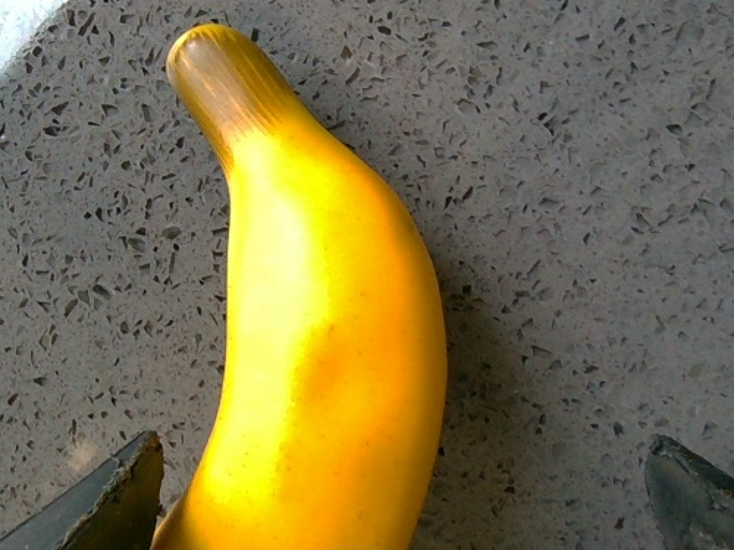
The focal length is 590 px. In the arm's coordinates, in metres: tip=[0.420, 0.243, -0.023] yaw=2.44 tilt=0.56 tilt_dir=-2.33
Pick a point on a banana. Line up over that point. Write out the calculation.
Banana: pixel (279, 549)
Going straight down, the gripper lands at: (402, 451)
Gap right in the picture ≈ -0.020 m
Gap up in the picture ≈ -0.013 m
Picture right, in the arm's axes = (cos(yaw), sin(yaw)) = (cos(2.44), sin(2.44)) = (-0.764, 0.645)
Picture up, in the arm's axes = (-sin(yaw), cos(yaw)) = (-0.645, -0.764)
Move = gap right · picture right + gap up · picture up = -0.020 · (-0.764, 0.645) + (-0.013) · (-0.645, -0.764) = (0.024, -0.003) m
Goal = tip + move = (0.420, 0.243) + (0.024, -0.003) = (0.444, 0.240) m
Length of the move = √(0.024² + (-0.003)²) = 0.024 m
Lined up before the move (within 0.02 m)? 0.024 ≥ 0.02, so no
